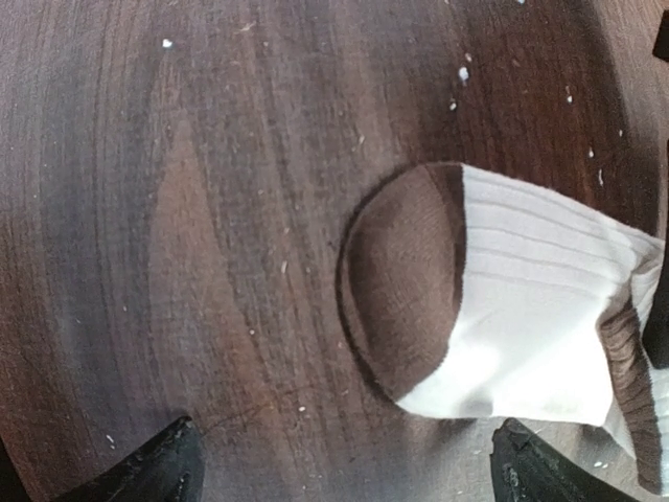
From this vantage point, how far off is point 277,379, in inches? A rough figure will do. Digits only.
4
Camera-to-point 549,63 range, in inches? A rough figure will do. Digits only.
4
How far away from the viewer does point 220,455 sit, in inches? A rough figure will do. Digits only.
4
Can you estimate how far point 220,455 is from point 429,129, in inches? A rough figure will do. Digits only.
5
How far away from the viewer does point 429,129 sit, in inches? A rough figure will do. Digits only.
4
